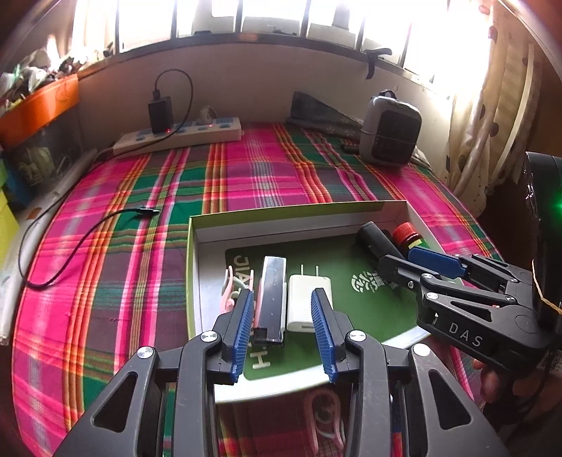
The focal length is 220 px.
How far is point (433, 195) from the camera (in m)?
0.33
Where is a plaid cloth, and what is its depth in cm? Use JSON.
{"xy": [118, 298], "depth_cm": 14.8}
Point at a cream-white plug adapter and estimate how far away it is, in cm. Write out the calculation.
Position in the image: (301, 284)
Edge pixels: (308, 332), (311, 275)
Size in the image = sqrt((311 - 308)^2 + (332 - 275)^2) = 57 px
True size ≈ 4.3 cm
Depth = focal length * true size / size in the image = 220 * 4.3 / 57 = 16.6 cm
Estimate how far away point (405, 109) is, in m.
0.28
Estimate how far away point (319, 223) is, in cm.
21.5
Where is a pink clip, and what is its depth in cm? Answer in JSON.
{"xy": [330, 408], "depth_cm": 10.4}
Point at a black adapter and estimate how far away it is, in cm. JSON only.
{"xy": [161, 107], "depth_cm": 29.0}
